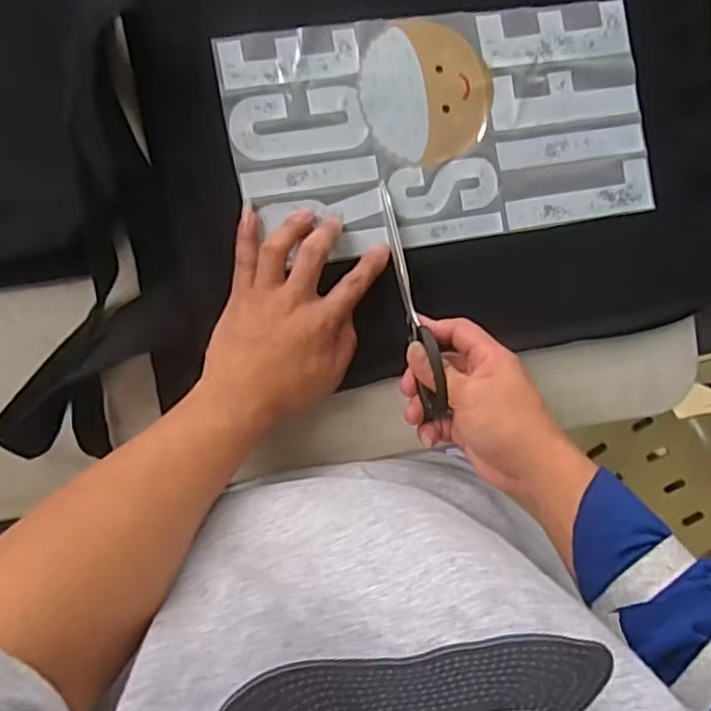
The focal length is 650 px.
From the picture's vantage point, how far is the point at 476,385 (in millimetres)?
427

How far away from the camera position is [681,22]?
1.649ft

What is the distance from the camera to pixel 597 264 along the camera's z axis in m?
0.529

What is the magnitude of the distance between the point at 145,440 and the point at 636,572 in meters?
0.287

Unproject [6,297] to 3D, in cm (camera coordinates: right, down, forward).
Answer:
(-24.9, -4.3, 48.1)

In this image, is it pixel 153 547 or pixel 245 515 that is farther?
pixel 245 515

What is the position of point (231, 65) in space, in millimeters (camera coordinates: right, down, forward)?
(-92, -218, 481)

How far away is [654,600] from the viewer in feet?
1.134

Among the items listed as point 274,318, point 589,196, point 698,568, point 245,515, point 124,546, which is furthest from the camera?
point 589,196

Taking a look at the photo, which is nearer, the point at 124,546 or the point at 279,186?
the point at 124,546

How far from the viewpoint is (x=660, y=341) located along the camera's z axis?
538 mm

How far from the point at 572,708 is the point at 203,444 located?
0.788 feet

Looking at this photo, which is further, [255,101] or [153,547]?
[255,101]

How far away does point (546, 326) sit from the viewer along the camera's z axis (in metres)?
0.534

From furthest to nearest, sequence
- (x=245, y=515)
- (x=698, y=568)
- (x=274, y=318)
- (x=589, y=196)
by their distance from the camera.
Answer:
(x=589, y=196), (x=274, y=318), (x=245, y=515), (x=698, y=568)

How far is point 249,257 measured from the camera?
19.11 inches

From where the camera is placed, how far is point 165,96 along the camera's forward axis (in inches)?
18.38

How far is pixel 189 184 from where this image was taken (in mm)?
475

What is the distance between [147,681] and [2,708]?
0.050 metres

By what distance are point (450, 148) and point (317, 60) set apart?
0.122 meters

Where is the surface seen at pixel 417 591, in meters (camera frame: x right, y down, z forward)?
(0.030, 0.110, 0.312)

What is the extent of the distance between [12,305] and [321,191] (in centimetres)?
23.8

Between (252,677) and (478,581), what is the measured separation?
4.27 inches
